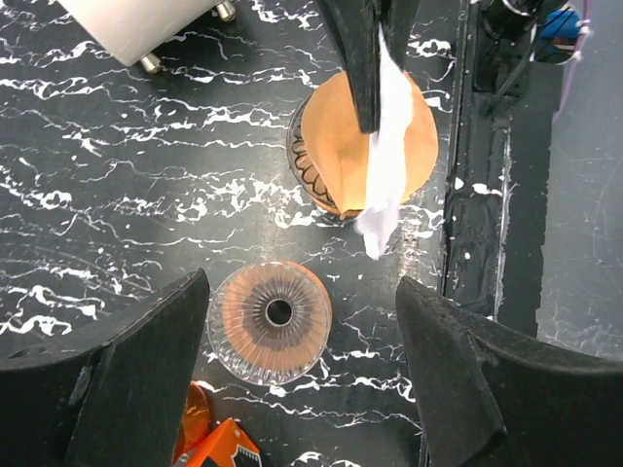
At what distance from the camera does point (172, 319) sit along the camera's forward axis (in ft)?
0.37

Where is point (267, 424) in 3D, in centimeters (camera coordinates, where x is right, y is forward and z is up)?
(-4.7, 47.9, -23.8)

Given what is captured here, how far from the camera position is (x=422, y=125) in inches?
11.12

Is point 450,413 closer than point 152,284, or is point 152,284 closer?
point 450,413

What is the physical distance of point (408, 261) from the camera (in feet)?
1.60

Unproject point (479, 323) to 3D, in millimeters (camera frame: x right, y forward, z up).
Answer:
(44, 95, -22)

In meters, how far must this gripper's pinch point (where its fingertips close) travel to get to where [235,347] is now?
0.19

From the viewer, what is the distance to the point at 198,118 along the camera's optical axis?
0.52m

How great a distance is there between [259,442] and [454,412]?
0.45 meters

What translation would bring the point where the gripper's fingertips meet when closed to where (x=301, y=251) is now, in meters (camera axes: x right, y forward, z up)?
(-0.002, 0.347, -0.001)

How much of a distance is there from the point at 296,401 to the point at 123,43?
0.47 meters

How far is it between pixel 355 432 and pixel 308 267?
21.4 centimetres

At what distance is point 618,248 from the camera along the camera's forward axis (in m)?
0.48

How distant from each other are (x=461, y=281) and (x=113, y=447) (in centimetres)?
47.4

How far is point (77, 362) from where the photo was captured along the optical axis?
67 millimetres

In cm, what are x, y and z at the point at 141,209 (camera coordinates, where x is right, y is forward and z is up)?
(-21.9, 51.2, 3.6)

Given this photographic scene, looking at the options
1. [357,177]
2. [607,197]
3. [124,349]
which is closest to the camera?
[124,349]

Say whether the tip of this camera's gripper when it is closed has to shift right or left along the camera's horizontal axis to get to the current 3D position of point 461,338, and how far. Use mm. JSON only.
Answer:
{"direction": "right", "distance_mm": 38}

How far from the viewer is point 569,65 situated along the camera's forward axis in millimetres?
503

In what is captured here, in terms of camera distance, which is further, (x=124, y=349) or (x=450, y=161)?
(x=450, y=161)

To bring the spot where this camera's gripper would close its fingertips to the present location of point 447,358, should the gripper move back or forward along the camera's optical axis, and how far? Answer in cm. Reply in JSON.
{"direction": "back", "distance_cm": 5.5}

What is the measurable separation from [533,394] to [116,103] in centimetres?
59.4

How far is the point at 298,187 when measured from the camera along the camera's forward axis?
505 mm

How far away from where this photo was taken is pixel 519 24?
18.62 inches

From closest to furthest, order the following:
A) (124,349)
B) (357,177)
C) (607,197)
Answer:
(124,349)
(357,177)
(607,197)

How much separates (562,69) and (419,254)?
1.031 feet

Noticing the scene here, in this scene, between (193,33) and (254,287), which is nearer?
(254,287)
